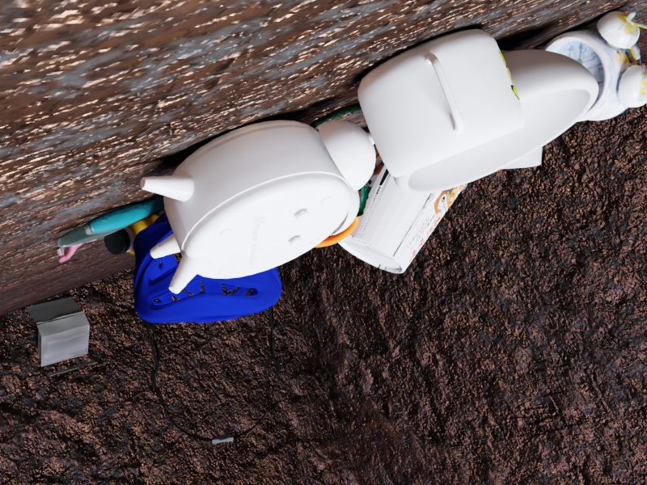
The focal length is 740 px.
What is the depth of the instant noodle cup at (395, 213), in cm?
82.8
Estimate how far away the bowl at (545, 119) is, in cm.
61.4
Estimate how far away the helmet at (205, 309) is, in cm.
74.0
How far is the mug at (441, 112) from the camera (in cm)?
46.2
